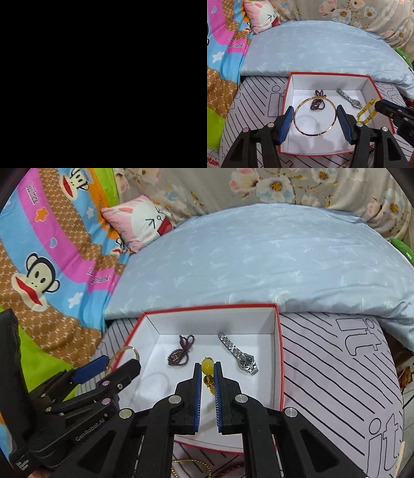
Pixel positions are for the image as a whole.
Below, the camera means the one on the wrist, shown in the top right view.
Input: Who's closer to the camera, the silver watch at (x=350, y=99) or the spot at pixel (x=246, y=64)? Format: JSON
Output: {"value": "silver watch at (x=350, y=99)"}
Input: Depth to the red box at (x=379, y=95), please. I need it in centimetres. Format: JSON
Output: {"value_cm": 18.3}
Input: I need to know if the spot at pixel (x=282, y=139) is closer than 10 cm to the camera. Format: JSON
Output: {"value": true}
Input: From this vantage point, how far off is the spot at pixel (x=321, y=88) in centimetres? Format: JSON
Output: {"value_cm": 26.3}
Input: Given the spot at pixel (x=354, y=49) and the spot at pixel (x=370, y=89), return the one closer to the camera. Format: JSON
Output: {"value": "spot at pixel (x=370, y=89)"}
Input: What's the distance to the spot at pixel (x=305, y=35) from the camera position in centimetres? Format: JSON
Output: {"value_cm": 50.0}
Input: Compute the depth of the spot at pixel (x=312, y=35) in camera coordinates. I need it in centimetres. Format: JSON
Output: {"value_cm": 49.9}
